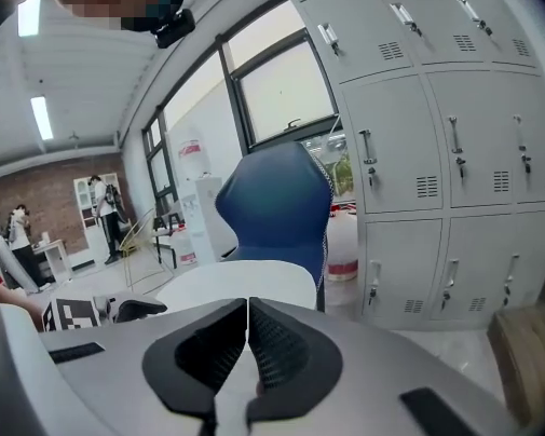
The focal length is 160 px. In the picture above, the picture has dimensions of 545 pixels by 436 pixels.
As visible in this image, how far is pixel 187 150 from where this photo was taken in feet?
3.77

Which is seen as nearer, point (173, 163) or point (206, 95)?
point (206, 95)

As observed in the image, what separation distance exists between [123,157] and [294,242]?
15.099 feet

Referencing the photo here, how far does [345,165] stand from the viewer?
4.374 feet

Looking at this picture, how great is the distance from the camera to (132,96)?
6.158ft

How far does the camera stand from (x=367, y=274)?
0.59 m

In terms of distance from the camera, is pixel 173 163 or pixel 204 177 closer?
pixel 204 177

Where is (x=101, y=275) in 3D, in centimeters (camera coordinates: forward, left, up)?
(172.5, 274.0, -97.3)

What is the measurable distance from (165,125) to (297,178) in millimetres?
3016

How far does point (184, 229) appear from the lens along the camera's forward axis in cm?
141.9

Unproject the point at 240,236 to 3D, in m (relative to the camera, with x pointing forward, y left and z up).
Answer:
(0.716, 0.144, -0.086)

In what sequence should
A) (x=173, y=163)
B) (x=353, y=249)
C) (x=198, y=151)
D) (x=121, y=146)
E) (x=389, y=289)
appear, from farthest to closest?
(x=121, y=146) > (x=173, y=163) > (x=198, y=151) > (x=353, y=249) > (x=389, y=289)

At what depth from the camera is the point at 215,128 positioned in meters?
1.75

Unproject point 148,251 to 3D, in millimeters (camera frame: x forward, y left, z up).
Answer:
(2557, 2363, -670)

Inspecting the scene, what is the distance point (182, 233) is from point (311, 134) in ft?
4.77

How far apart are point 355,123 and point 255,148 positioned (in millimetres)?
1202

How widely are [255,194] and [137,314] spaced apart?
0.54m

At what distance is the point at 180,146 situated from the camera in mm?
1146

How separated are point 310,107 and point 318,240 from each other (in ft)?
3.91

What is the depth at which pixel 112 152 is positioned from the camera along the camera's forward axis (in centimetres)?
269.5

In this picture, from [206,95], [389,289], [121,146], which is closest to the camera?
[389,289]

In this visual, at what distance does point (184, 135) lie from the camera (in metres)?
1.15

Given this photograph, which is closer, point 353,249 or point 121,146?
point 353,249
